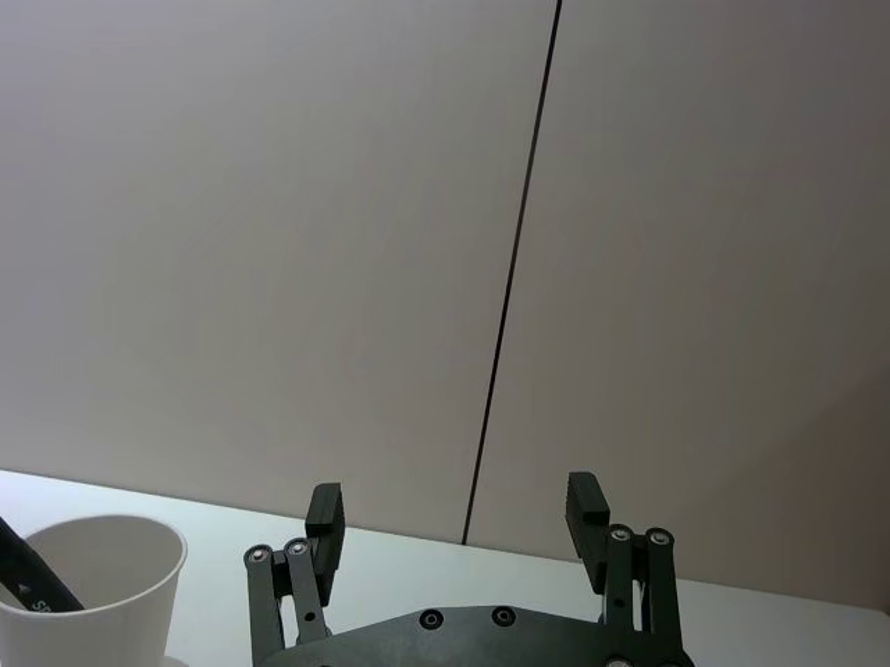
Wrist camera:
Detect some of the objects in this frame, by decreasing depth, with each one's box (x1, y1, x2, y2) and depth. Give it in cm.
white paper cup: [0, 516, 186, 667], 32.3 cm
black marker pen: [0, 518, 83, 613], 26.8 cm

